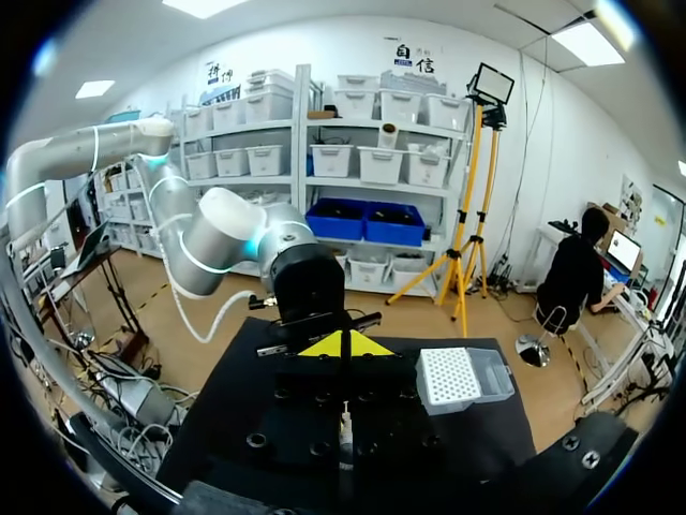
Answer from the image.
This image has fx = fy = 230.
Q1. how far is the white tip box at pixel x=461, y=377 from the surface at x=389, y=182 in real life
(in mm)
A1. 1276 mm

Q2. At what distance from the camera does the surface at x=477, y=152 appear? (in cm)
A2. 115.4 cm

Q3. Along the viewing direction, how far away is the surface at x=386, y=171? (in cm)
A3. 135.5 cm

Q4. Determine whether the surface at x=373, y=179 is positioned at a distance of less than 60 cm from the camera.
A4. no

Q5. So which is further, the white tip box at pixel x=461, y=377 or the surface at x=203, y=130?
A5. the surface at x=203, y=130

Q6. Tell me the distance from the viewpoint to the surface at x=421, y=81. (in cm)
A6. 149.3 cm

